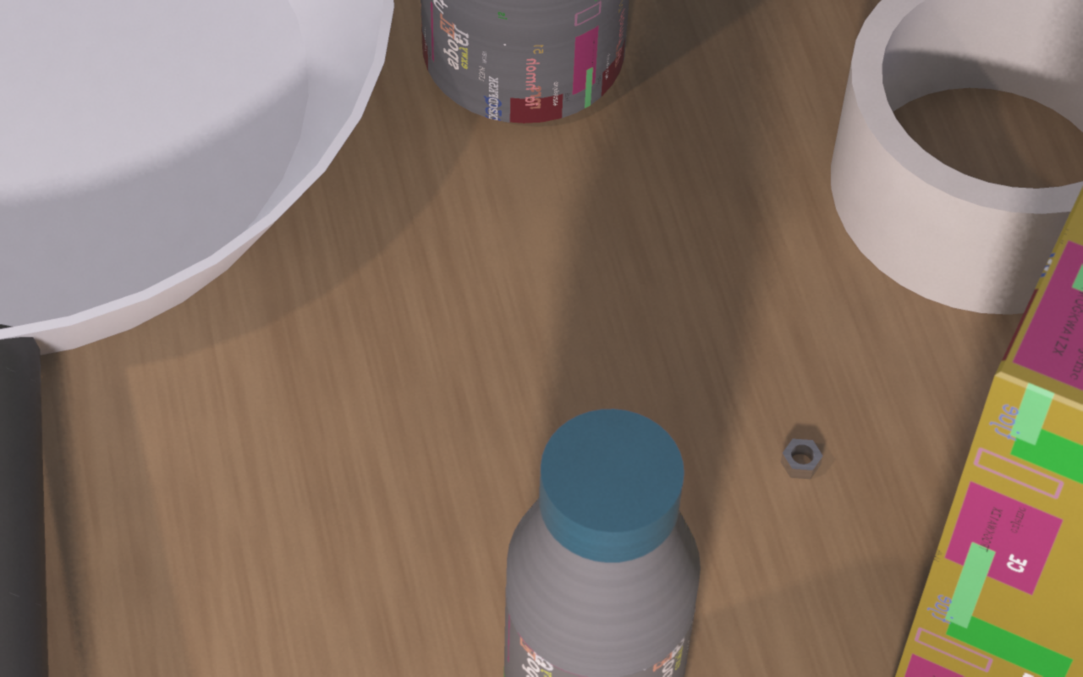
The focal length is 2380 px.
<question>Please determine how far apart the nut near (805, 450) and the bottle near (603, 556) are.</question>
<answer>~16.9 cm.</answer>
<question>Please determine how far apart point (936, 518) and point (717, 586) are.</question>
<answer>~6.4 cm.</answer>
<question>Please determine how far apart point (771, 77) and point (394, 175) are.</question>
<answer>~12.1 cm.</answer>
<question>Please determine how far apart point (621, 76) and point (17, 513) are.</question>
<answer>~24.8 cm.</answer>
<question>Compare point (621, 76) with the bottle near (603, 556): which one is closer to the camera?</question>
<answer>The bottle near (603, 556).</answer>
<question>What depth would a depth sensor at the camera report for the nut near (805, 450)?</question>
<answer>~65.5 cm.</answer>
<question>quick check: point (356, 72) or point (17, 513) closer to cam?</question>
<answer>Point (17, 513).</answer>
